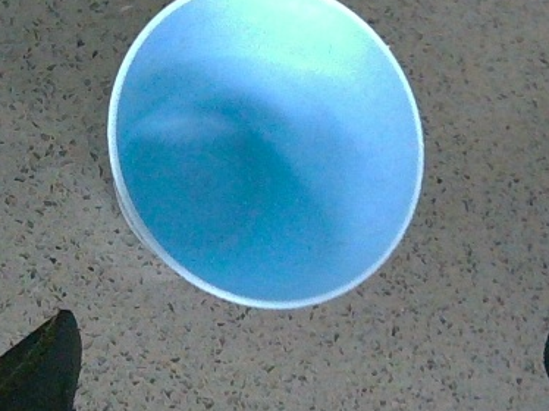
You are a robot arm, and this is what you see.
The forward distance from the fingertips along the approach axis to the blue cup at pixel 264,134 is 11.4 centimetres.
